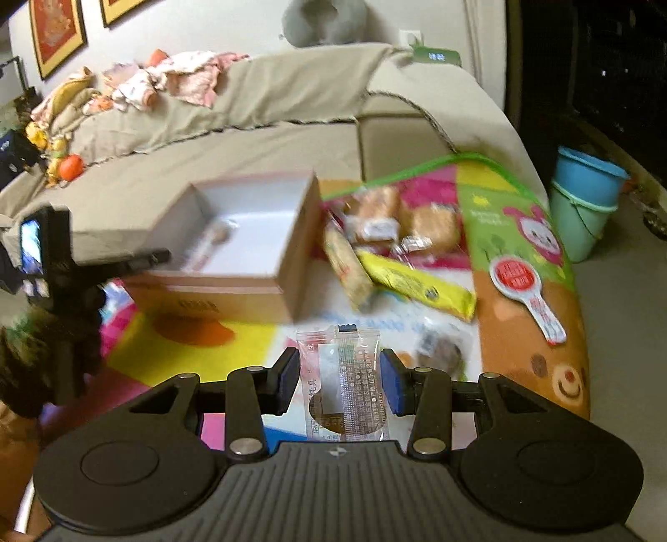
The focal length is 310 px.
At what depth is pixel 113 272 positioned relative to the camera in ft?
0.744

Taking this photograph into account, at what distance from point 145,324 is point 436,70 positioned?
86.6 cm

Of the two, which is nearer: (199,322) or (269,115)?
(199,322)

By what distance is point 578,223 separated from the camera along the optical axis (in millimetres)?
905

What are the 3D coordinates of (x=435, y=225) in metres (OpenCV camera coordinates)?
(0.109, -0.064, 0.338)

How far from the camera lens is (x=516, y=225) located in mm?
376

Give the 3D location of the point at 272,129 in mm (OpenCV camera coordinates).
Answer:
(-224, -512, 941)

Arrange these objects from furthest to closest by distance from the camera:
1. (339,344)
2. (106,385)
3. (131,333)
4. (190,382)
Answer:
1. (131,333)
2. (106,385)
3. (339,344)
4. (190,382)

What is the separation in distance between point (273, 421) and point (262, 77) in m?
1.117

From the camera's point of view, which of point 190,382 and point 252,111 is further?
point 252,111

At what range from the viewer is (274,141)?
0.855 meters

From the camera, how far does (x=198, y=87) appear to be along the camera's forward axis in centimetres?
95.2

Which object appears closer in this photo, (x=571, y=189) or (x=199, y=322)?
(x=199, y=322)

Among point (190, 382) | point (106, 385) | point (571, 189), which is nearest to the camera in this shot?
point (190, 382)

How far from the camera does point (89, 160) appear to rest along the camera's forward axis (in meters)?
1.259

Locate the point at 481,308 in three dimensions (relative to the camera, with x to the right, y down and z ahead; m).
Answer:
(0.142, 0.027, 0.287)

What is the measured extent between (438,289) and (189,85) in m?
1.239

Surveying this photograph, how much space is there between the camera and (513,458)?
0.154 ft

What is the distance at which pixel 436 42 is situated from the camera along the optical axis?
2.906ft

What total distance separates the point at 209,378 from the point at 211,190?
277 millimetres

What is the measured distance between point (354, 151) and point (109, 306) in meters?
0.664

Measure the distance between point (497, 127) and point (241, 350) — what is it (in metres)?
0.449

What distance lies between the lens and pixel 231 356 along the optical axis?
280 mm
